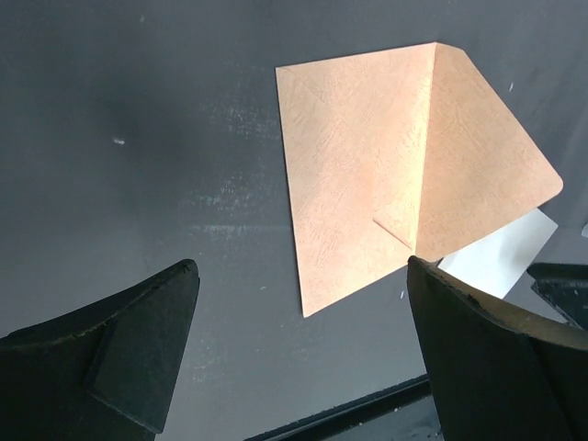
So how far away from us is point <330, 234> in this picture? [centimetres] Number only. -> 23.7
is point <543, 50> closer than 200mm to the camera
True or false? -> false
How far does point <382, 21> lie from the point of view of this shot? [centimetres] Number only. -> 19.3
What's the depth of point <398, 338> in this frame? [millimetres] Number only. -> 338
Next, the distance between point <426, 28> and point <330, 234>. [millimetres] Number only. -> 137
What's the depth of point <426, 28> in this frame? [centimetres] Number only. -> 21.0
